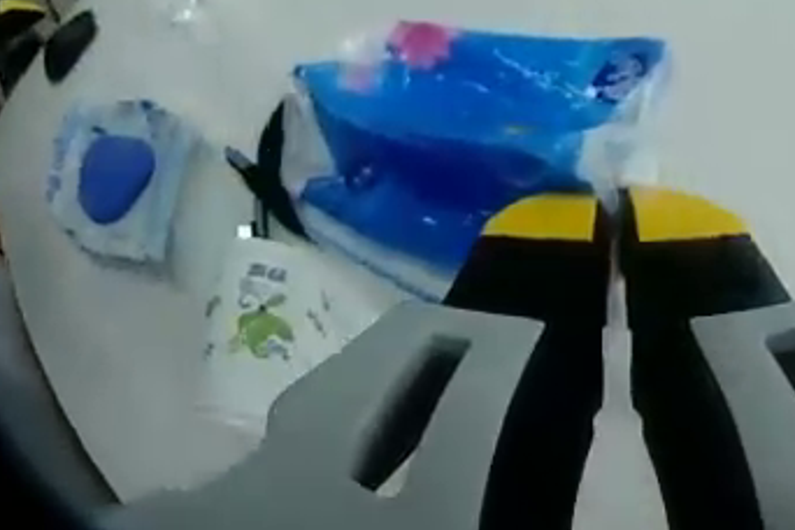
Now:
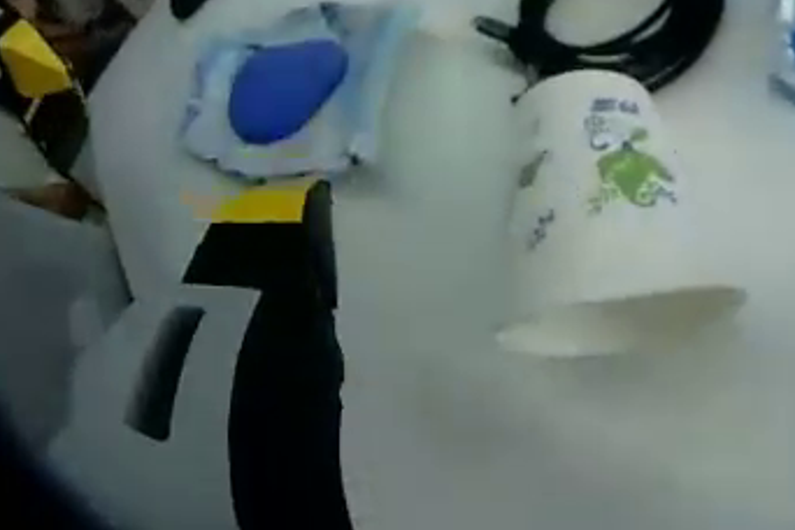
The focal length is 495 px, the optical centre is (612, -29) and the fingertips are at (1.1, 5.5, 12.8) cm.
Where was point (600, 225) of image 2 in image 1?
[230, 365]
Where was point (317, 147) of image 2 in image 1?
[131, 236]
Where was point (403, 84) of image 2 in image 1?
[191, 190]
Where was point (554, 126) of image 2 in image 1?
[226, 279]
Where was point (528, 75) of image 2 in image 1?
[259, 206]
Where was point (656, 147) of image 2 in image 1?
[289, 310]
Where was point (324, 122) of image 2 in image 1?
[136, 215]
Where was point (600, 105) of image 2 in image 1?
[255, 270]
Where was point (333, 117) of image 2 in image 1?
[142, 213]
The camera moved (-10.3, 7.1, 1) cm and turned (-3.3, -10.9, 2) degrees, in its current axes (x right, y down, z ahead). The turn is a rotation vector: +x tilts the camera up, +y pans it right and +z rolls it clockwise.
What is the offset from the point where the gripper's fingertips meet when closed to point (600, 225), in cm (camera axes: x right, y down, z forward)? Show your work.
Match in image 1: (230, 365)
Lens distortion: too large to triangulate
Depth by eye ≈ 10.8 cm
Right of the camera ≈ -0.3 cm
Down from the camera ≈ 6.1 cm
From the fingertips = (right, down, depth) - fingertips = (-0.3, 6.1, 10.8) - (1.1, 5.5, 12.8) = (-1.4, 0.6, -2.0) cm
Would the fingertips close on that exact spot? yes
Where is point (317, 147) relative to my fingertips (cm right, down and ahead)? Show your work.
Match in image 1: (131, 236)
Lens distortion: too large to triangulate
Depth by eye ≈ 20.3 cm
Right of the camera ≈ -14.7 cm
Down from the camera ≈ 8.8 cm
From the fingertips = (right, down, depth) - fingertips = (-14.7, 8.8, 20.3) - (1.1, 5.5, 12.8) = (-15.8, 3.3, 7.5) cm
Would the fingertips close on that exact spot? no
